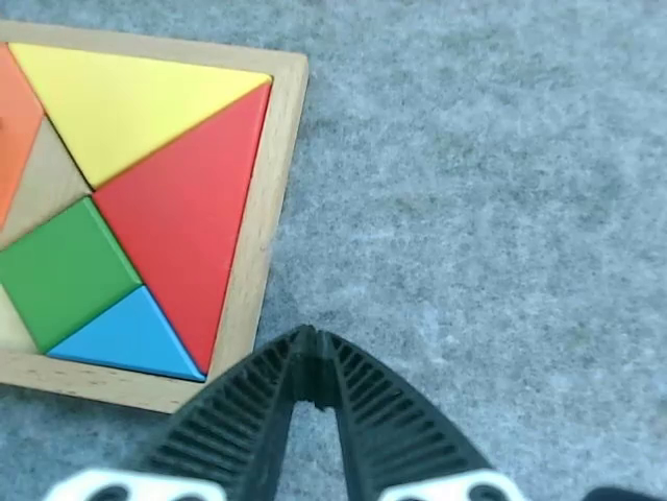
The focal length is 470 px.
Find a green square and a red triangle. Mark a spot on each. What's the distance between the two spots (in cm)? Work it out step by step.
Green square: at (68, 270), depth ≈ 14.0 cm
Red triangle: at (172, 211), depth ≈ 14.5 cm
Difference in the image plane ≈ 3.4 cm
Depth difference = 14.5 - 14.0 = 0.5 cm
Total distance = √(difference in the image plane² + depth difference²) = √(3.4² + 0.5²) = 3.4 cm
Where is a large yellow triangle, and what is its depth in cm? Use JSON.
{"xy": [115, 106], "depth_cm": 15.4}
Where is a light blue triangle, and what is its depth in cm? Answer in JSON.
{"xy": [132, 338], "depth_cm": 13.5}
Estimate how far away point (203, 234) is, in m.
0.14
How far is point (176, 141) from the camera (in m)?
0.15
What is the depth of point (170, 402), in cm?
13.2
